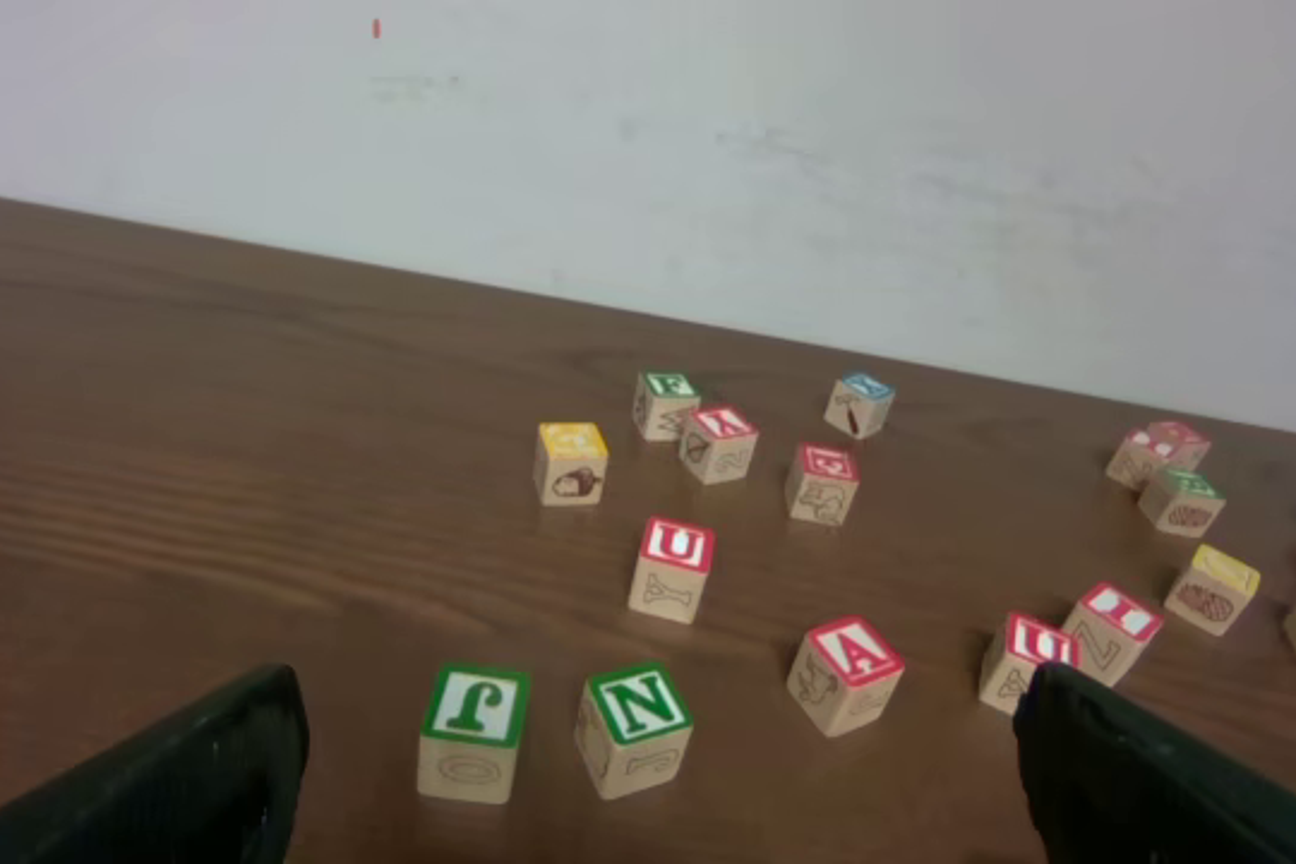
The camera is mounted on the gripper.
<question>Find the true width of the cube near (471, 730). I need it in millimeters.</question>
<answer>30 millimeters</answer>
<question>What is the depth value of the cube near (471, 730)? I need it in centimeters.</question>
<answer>24.0 centimeters</answer>
